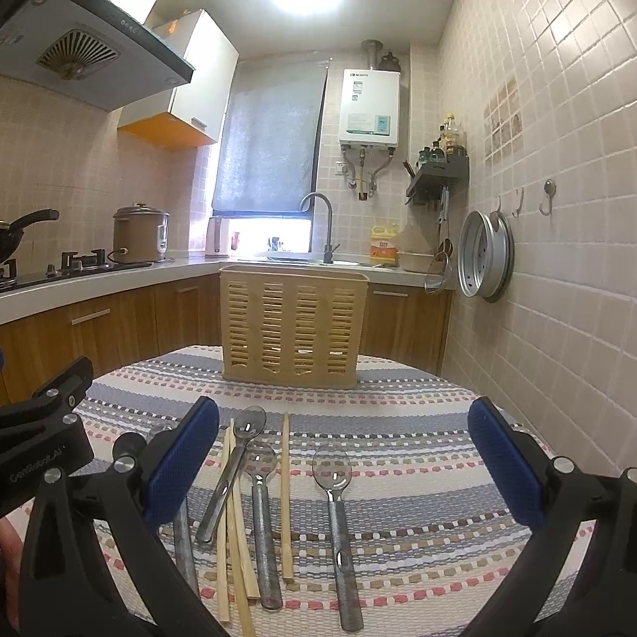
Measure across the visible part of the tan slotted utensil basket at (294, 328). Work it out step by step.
True span ≈ 18.2 cm
Edges: (220, 322), (362, 328)
Span in the image = √((362 - 220)² + (328 - 322)²) = 142 px
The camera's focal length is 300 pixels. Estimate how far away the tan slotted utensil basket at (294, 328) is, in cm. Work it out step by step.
Distance = focal length · true span / span in the image = 300 · 18.2 / 142 = 38.5 cm
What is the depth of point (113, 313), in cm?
65.0
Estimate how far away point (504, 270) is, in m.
0.705
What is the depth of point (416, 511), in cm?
19.9
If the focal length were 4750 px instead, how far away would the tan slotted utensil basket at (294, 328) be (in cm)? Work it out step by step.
Distance = focal length · true span / span in the image = 4750 · 18.2 / 142 = 608.8 cm
